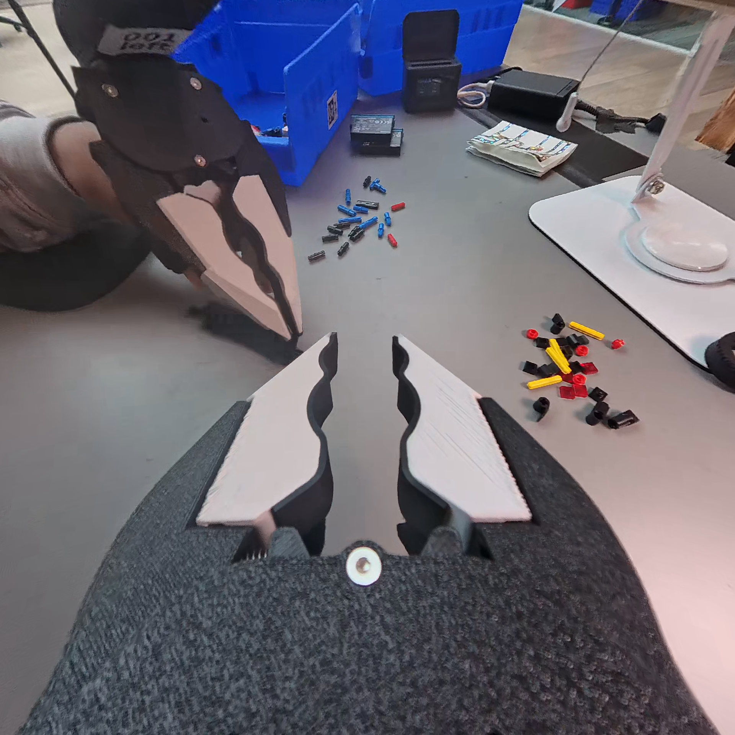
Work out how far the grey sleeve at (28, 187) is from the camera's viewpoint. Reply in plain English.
Depth: 20.5 centimeters.

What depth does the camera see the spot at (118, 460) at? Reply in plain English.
Its depth is about 19.2 centimeters.

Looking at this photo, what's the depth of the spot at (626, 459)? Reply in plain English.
18.2 centimeters, roughly.

